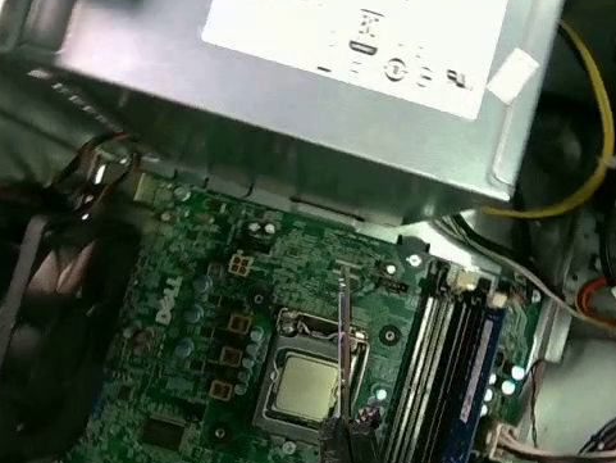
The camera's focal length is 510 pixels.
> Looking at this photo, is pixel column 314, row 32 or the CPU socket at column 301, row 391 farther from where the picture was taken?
CPU socket at column 301, row 391
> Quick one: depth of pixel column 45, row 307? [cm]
15.7
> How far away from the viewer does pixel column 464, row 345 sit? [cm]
27.1
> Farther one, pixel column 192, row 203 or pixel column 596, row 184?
pixel column 192, row 203
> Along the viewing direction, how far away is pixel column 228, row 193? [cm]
29.0
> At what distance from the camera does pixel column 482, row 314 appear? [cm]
26.7
